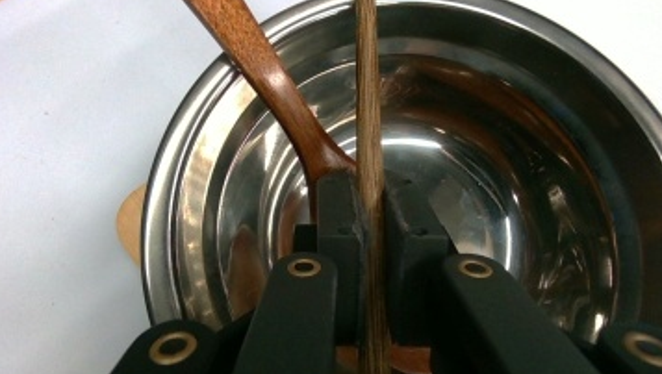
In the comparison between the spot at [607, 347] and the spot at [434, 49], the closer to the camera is the spot at [607, 347].
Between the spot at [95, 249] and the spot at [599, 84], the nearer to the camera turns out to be the spot at [599, 84].
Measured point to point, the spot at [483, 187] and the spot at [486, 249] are 2cm apart.
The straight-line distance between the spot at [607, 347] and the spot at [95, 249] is 15cm.
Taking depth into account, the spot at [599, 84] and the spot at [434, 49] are 5cm apart.
